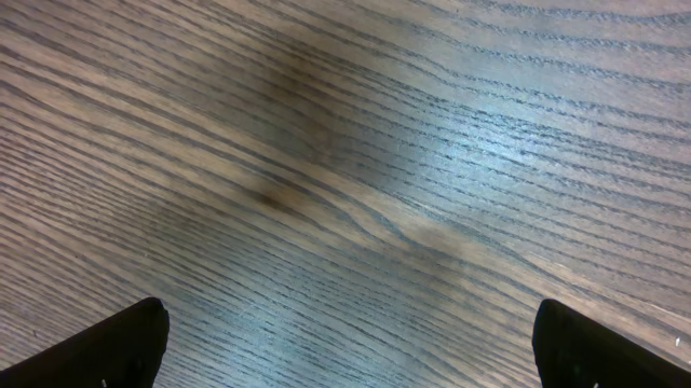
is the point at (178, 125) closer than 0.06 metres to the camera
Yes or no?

No.

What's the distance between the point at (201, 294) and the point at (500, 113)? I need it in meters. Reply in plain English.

The vector from the point at (201, 294) to the point at (500, 113) has a length of 0.140 metres.

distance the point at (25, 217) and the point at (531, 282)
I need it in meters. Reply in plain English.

distance from the point at (25, 217) to the point at (531, 282) is roughly 0.211 metres

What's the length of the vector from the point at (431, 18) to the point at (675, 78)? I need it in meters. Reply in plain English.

Going straight from the point at (431, 18) to the point at (675, 78) covers 0.089 metres.

